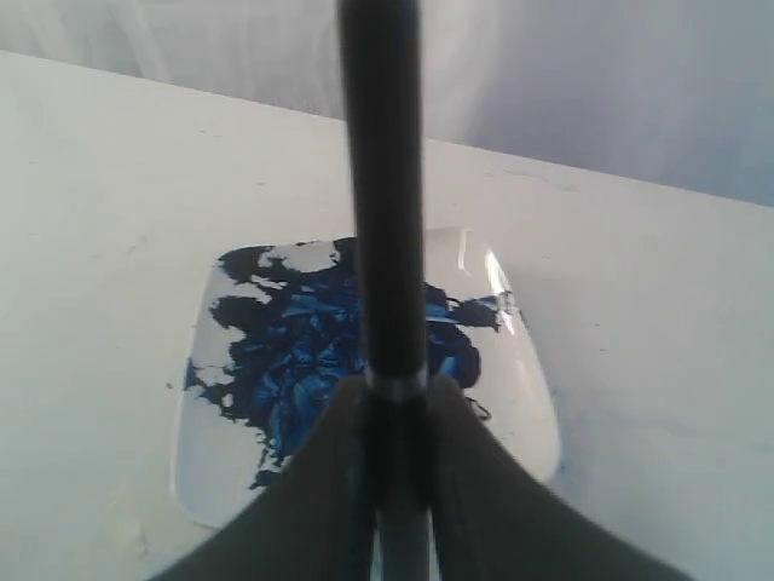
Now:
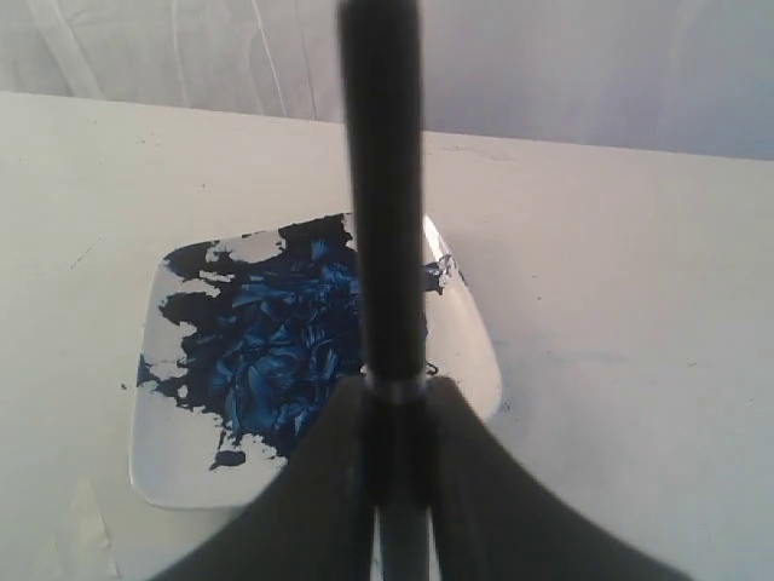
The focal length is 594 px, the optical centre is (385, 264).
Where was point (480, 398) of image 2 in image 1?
[536, 455]
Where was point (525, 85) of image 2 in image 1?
[602, 115]
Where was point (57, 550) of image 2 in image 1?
[90, 552]
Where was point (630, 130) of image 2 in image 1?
[708, 174]
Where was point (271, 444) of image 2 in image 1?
hidden
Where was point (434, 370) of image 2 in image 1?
[485, 413]
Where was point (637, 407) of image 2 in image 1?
[700, 484]
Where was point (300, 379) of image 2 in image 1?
hidden
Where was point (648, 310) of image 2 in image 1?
[718, 377]
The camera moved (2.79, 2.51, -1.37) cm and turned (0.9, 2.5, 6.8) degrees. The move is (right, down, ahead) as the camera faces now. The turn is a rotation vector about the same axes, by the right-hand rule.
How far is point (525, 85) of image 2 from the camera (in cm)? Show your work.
Match in image 1: (602, 115)
Lens distortion: small
Without the rotation = (602, 115) rotated by (-0.9, -2.5, -6.8) degrees = (554, 104)
Parallax in x = 554 - 525 = 29 px
Pixels from centre = 554 - 385 = 169 px
Depth = (focal length * move right - pixels from centre * move ahead) / parallax = (594 * 2.79 - 169 * (-1.37)) / 29 = (1657.26 - (-231.53)) / 29 = 1888.79 / 29 = 65.1 cm
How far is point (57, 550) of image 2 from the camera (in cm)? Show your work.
Match in image 1: (90, 552)
Lens distortion: small
Without the rotation = (90, 552) rotated by (-0.9, -2.5, -6.8) degrees = (93, 606)
Parallax in y = 606 - 550 = 56 px
Pixels from centre = 606 - 264 = 342 px
Depth = (focal length * move down - pixels from centre * move ahead) / parallax = (594 * 2.51 - 342 * (-1.37)) / 56 = (1490.94 - (-468.54)) / 56 = 1959.48 / 56 = 35.0 cm
